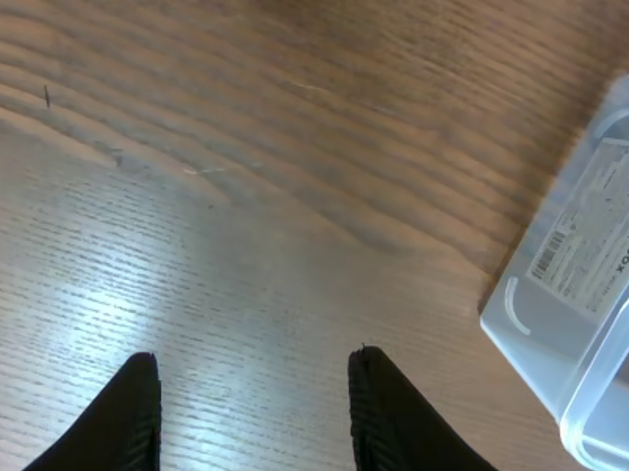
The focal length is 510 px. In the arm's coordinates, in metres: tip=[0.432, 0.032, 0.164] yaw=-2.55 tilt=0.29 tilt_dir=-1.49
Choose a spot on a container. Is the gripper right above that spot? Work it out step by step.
Container: pixel (584, 340)
Spot straight below the gripper: (229, 191)
Error right in the picture ≈ 0.144 m
Error up in the picture ≈ -0.049 m
Picture right, in the arm's axes = (cos(yaw), sin(yaw)) = (cos(-2.55), sin(-2.55)) = (-0.830, -0.558)
Picture up, in the arm's axes = (-sin(yaw), cos(yaw)) = (0.558, -0.830)
Move = error right * picture right + error up * picture up = 0.144 * (-0.830, -0.558) + (-0.049) * (0.558, -0.830) = (-0.147, -0.040) m
Target = tip + move = (0.432, 0.032) + (-0.147, -0.040) = (0.285, -0.008) m
Distance to move = sqrt((-0.147)^2 + (-0.040)^2) = 0.152 m
Lined up (within 0.02 m)? 0.152 >= 0.02, so no
